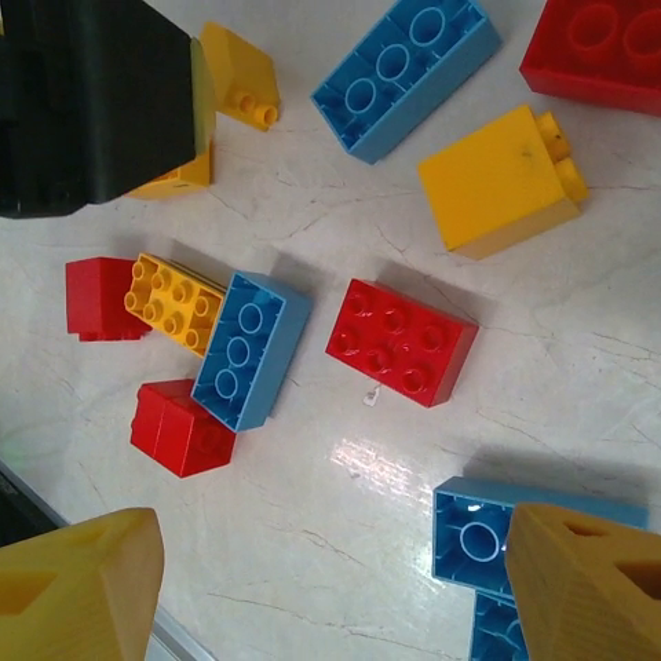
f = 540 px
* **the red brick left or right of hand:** right
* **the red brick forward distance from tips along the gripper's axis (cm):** 10.7
